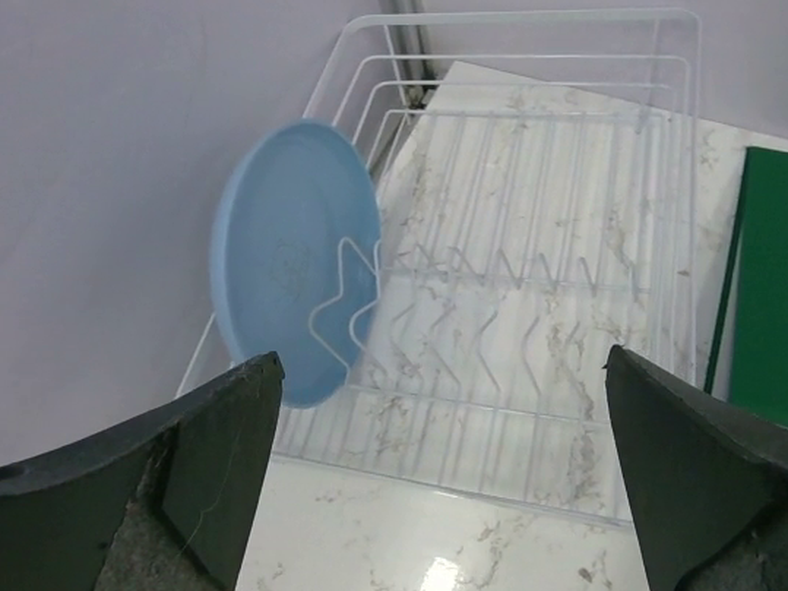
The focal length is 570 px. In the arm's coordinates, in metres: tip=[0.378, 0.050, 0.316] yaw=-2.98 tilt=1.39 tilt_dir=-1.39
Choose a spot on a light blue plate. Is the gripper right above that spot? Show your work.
Light blue plate: at (298, 196)
Where the gripper would land: (494, 524)
Error right in the image: about -0.122 m
Error up in the image: about 0.200 m
Image right, in the arm's axes = (cos(yaw), sin(yaw)) = (cos(-2.98), sin(-2.98)) = (-0.987, -0.161)
Image up, in the arm's axes = (-sin(yaw), cos(yaw)) = (0.161, -0.987)
Move = error right * image right + error up * image up = -0.122 * (-0.987, -0.161) + 0.200 * (0.161, -0.987) = (0.153, -0.178) m
New position = tip + move = (0.378, 0.050) + (0.153, -0.178) = (0.531, -0.128) m
Length of the move = sqrt(0.153^2 + (-0.178)^2) = 0.235 m
Lined up (within 0.02 m)? 0.235 >= 0.02, so no
